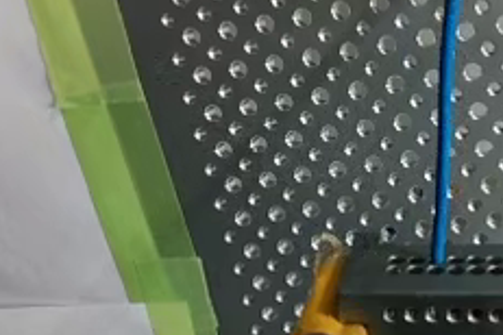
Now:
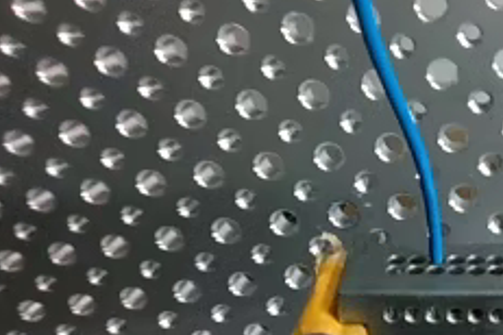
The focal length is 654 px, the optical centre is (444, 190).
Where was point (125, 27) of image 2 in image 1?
[349, 151]
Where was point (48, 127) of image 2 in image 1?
[296, 205]
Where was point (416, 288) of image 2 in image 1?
moved
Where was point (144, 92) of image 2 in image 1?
[356, 187]
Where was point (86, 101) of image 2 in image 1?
[320, 191]
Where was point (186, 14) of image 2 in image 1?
[384, 145]
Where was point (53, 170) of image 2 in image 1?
[295, 229]
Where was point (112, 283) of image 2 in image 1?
hidden
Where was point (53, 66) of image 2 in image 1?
[304, 171]
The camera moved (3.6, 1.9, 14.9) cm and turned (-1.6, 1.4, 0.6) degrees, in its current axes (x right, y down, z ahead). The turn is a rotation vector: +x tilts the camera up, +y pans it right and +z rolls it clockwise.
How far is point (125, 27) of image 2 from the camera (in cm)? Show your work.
Same point in image 1: (349, 151)
Lens distortion: small
Corrected for the turn = (349, 151) rotated by (1.6, -1.4, -0.6) degrees = (332, 134)
Shift in x = 332 - 125 = 207 px
Pixels from centre = 332 - 444 = -112 px
Depth = (focal length * move right - pixels from centre * move ahead) / shift = (654 * 3.6 - (-112) * 14.9) / 207 = (2354.4 - (-1668.8)) / 207 = 4023.2 / 207 = 19.4 cm
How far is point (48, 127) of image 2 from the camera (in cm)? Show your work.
Same point in image 1: (296, 205)
Lens distortion: small
Corrected for the turn = (296, 205) rotated by (1.6, -1.4, -0.6) degrees = (279, 188)
Shift in x = 279 - 48 = 231 px
Pixels from centre = 279 - 444 = -165 px
Depth = (focal length * move right - pixels from centre * move ahead) / shift = (654 * 3.6 - (-165) * 14.9) / 231 = (2354.4 - (-2458.5)) / 231 = 4812.9 / 231 = 20.8 cm
